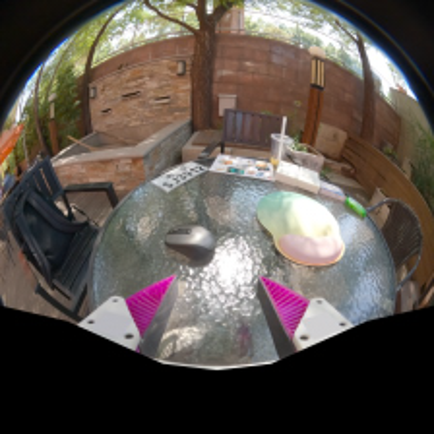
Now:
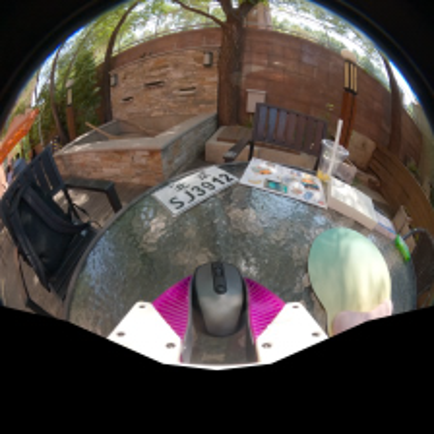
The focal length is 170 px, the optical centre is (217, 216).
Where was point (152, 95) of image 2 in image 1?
[129, 106]
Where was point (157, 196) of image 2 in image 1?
[154, 182]
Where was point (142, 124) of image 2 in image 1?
[121, 135]
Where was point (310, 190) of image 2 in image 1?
[262, 171]
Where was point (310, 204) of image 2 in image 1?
[262, 179]
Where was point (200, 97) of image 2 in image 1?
[174, 105]
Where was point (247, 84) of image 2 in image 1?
[218, 89]
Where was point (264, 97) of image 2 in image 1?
[235, 101]
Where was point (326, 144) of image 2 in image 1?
[274, 137]
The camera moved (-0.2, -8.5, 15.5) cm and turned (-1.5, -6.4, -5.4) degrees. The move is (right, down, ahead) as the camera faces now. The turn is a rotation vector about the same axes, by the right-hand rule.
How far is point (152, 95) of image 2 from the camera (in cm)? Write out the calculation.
In image 1: (129, 106)
Lens distortion: too large to triangulate
Depth ~ 256.3 cm
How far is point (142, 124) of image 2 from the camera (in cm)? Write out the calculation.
In image 1: (121, 135)
Lens distortion: too large to triangulate
Depth ~ 302.7 cm
